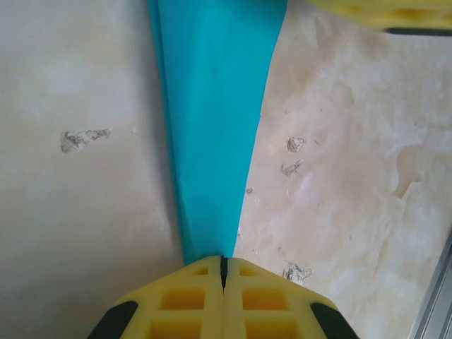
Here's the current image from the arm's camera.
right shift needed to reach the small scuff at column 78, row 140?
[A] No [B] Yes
A
